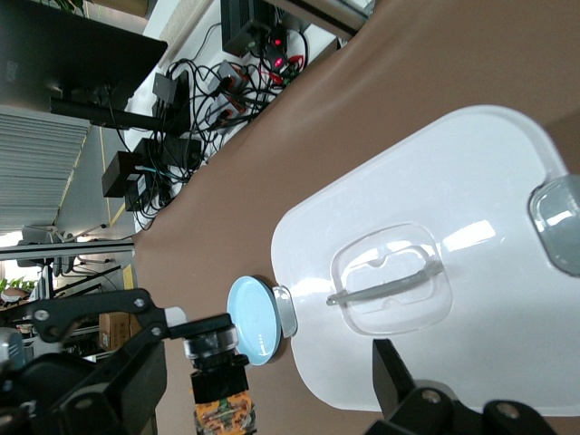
- Give a pixel on a dark monitor, and its distance along the optical axis in inches.
- (63, 63), 31.7 in
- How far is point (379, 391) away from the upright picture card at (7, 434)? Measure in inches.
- No upright picture card in this image
